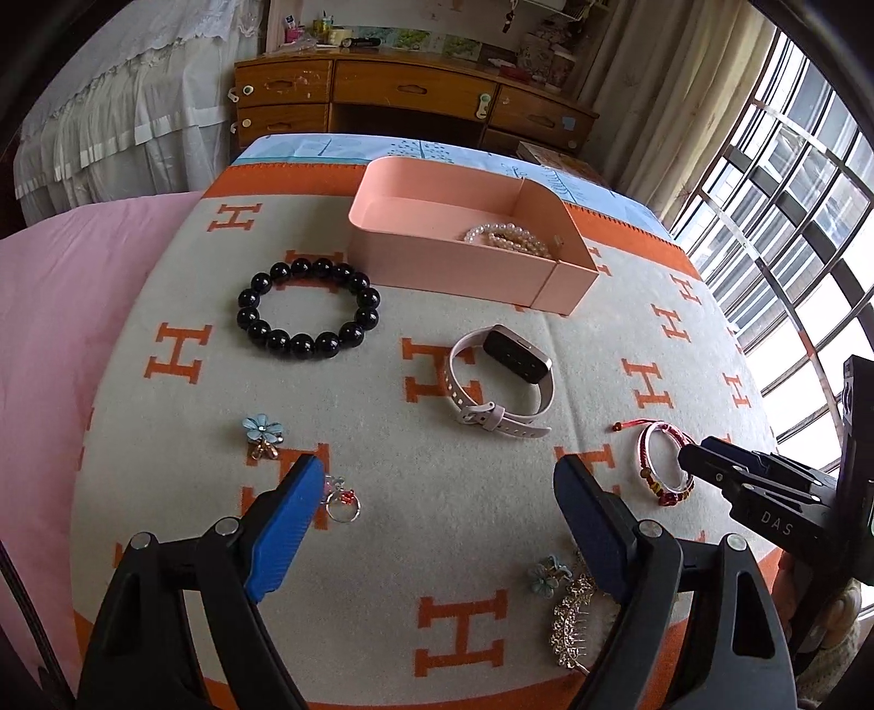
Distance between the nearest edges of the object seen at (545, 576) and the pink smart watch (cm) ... 6.7 cm
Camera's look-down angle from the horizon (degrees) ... 54 degrees
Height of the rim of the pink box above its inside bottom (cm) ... 4.4 cm
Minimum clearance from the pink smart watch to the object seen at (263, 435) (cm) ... 8.9 cm
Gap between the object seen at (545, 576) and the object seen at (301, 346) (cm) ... 15.5 cm
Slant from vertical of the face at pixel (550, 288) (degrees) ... 0 degrees
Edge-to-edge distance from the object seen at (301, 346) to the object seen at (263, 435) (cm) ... 3.9 cm
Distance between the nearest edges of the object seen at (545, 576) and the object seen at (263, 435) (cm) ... 14.3 cm
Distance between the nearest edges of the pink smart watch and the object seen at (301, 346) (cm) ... 4.8 cm
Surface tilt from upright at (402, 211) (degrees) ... 88 degrees
